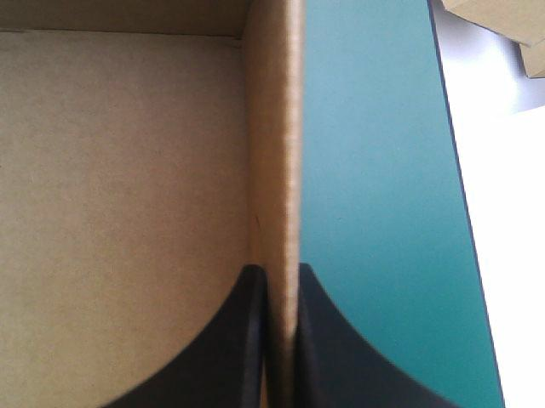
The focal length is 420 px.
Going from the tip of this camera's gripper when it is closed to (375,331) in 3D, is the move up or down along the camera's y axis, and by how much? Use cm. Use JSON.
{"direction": "down", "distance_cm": 4.2}

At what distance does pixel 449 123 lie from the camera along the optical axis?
213mm

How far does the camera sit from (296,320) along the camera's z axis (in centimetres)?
9.0

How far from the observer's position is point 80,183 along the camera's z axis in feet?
0.541

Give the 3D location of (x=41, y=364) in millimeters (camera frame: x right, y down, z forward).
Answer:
(-92, 72, 169)

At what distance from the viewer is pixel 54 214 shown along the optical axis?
0.164 meters

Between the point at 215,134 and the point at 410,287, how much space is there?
128mm

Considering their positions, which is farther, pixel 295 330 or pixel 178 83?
pixel 178 83

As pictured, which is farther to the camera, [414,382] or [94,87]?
[94,87]

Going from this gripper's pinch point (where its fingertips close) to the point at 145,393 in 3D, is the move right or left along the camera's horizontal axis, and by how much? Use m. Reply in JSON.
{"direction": "left", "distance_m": 0.020}

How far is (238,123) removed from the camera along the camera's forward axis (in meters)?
0.171

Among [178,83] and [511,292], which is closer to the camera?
[178,83]

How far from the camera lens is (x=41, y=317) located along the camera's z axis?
0.167 metres

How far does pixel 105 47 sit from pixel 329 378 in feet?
0.480

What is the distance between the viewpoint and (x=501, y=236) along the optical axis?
0.358 metres

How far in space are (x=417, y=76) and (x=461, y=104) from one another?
0.524ft

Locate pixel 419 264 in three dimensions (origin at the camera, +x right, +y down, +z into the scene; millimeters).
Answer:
(76, 41, 217)

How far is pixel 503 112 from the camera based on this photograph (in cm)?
35.3

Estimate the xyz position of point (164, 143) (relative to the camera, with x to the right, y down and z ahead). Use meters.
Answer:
(-0.043, -0.016, 0.168)

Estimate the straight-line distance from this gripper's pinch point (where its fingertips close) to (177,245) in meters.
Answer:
0.064

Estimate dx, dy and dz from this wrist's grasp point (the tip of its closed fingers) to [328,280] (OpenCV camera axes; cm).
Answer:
(2.7, 1.6, 8.7)

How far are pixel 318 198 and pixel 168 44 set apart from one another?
3.82 inches

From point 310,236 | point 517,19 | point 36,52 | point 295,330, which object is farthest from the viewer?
point 517,19

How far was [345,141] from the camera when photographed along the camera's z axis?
204 mm

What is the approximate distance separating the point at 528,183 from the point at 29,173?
14.54 inches

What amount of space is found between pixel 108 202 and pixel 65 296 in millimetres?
41

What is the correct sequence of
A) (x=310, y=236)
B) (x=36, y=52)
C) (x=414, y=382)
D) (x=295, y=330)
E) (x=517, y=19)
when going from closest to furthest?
(x=414, y=382) → (x=295, y=330) → (x=36, y=52) → (x=310, y=236) → (x=517, y=19)
